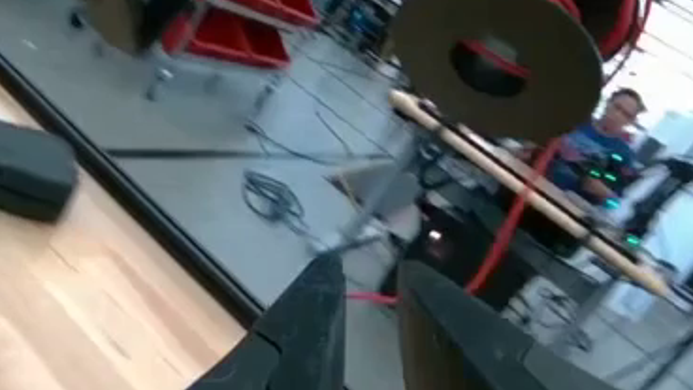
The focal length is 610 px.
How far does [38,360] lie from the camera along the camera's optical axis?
1.213 feet

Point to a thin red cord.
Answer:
(511, 221)

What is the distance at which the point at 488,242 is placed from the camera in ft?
8.026

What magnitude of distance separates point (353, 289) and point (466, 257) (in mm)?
491

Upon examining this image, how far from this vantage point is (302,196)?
312.6 cm

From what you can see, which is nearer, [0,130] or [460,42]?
[460,42]

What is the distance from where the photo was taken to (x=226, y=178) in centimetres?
281.2

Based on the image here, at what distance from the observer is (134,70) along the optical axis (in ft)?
10.610

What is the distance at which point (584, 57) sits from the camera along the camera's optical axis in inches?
6.76

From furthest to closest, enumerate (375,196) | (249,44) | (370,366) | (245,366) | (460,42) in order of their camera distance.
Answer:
(249,44), (375,196), (370,366), (460,42), (245,366)

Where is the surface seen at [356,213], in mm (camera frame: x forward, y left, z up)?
(3333, -51, -100)

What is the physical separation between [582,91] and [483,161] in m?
2.234

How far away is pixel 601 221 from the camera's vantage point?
2469mm

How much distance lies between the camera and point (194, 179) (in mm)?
2591

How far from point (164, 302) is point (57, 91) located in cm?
232.0

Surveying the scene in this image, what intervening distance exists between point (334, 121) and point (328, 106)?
182mm

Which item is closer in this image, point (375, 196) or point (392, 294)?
point (392, 294)

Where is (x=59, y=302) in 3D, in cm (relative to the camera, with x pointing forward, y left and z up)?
(42.1, 20.3, -7.6)
